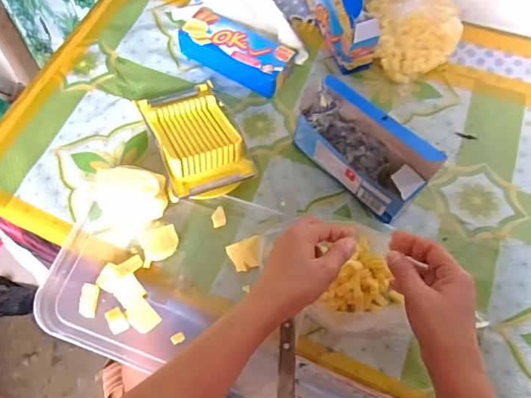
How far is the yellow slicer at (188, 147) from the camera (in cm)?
60.6
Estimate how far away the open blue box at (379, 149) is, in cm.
54.9
